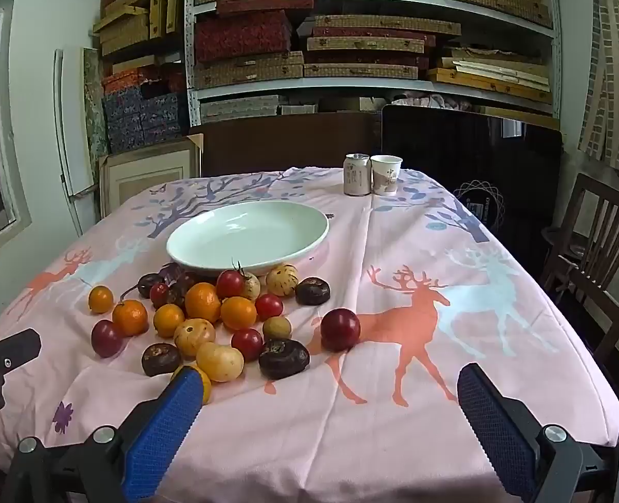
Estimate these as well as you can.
I'd like the distance from the camera to the spot at (x=89, y=188). Tell me briefly.
Answer:
4.8 ft.
Work out how far the spot at (x=535, y=500) is from the camera's viewpoint. Tell me briefly.
Answer:
I'd estimate 0.1 ft.
Give me the depth of the spot at (x=358, y=21). Tell me briefly.
Answer:
Maybe 4.0 ft.
